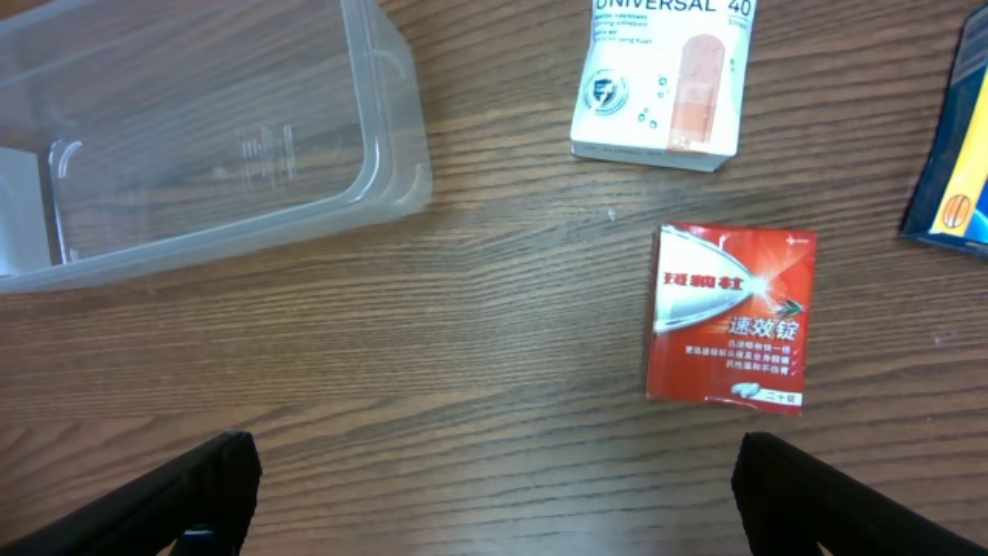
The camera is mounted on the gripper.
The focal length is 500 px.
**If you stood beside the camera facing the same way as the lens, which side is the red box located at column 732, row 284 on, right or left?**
Right.

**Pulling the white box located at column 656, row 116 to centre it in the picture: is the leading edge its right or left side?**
Left.

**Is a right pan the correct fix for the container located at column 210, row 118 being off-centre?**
No.

